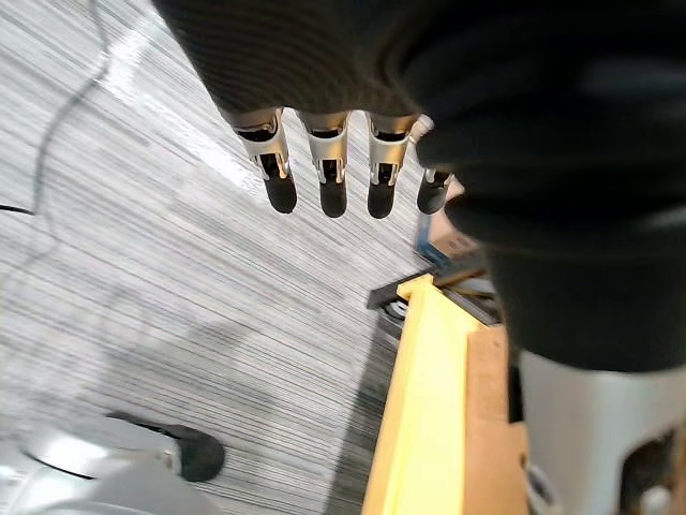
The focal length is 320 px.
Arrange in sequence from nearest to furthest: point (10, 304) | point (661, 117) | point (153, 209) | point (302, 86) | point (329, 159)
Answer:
point (661, 117) → point (302, 86) → point (329, 159) → point (10, 304) → point (153, 209)

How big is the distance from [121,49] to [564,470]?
0.859 m

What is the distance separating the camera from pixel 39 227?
0.473m

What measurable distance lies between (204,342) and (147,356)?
0.082 m

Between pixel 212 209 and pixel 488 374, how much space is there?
58.1 cm

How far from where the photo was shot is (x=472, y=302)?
24.89 inches

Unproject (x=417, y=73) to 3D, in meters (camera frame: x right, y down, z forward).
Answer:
(0.011, -0.033, 0.056)

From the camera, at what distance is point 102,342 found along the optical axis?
474 mm

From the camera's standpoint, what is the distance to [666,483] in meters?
0.058

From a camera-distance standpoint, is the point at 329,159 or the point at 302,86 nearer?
the point at 302,86

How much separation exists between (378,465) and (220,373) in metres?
0.293

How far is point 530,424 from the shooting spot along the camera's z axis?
0.221ft

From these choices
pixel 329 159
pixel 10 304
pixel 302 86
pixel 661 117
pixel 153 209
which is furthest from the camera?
pixel 153 209

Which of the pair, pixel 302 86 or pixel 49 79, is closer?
pixel 302 86

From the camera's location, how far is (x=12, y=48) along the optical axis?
0.518 metres

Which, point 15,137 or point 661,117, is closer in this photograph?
point 661,117

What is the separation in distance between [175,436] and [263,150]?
20.47 inches

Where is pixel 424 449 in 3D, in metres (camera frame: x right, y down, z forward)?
(0.108, 0.276, 0.494)

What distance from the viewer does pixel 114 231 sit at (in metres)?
0.525

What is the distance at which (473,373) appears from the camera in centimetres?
57.4

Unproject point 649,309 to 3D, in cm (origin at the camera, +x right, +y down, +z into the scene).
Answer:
(4.3, 0.6, 4.8)

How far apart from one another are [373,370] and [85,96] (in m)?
0.747

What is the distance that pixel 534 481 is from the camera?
0.237ft
